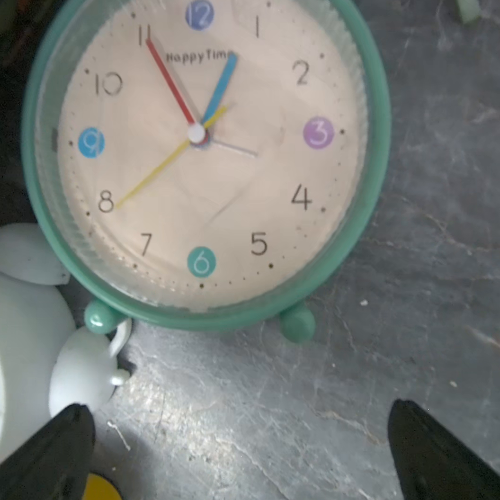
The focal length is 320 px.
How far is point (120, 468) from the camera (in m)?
0.145
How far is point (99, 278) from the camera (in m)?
0.109
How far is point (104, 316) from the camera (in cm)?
11.3
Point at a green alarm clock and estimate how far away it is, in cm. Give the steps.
Location: (207, 112)
Edge pixels: (22, 132), (388, 152)
Size in pixels = √((388 − 22)² + (152 − 132)²) = 367 px
Actual size ≈ 12.4 cm
Distance from the camera = focal length × actual size / size in pixels = 320 × 12.4 / 367 = 10.8 cm
